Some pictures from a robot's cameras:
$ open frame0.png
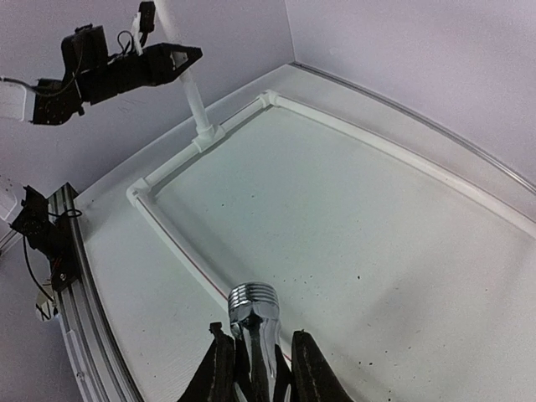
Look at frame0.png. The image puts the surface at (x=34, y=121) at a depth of 32 centimetres.
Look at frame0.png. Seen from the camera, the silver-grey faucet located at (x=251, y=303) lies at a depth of 10 centimetres.
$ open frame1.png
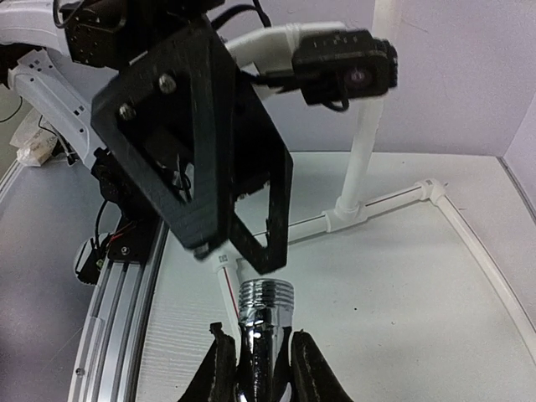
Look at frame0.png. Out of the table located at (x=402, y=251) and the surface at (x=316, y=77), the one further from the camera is the surface at (x=316, y=77).
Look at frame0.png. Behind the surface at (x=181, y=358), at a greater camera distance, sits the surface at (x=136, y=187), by 21 centimetres.
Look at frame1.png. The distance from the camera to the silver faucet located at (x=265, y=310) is 9 centimetres.
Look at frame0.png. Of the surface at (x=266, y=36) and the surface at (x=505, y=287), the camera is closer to the surface at (x=505, y=287).
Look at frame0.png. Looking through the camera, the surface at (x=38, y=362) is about 36 centimetres away.
